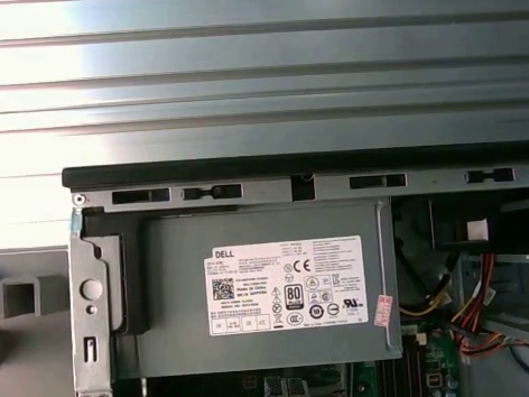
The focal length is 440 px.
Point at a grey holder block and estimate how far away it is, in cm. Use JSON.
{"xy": [33, 295], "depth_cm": 35.1}
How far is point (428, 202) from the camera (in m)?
0.220
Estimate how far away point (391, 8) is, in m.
0.388
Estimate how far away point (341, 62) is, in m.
0.385
